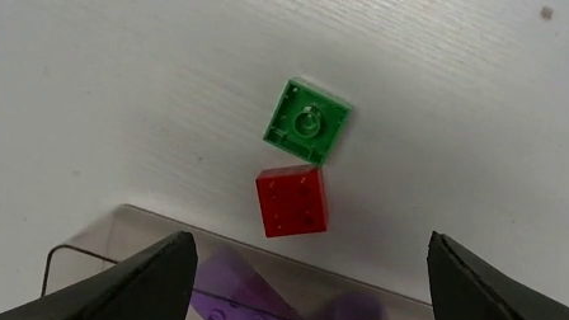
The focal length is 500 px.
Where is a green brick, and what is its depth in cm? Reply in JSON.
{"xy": [310, 118], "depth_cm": 23.7}
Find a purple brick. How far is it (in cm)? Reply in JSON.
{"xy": [245, 310], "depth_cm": 26.6}
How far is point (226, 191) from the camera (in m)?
0.270
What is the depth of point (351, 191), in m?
0.266
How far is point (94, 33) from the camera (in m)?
0.249
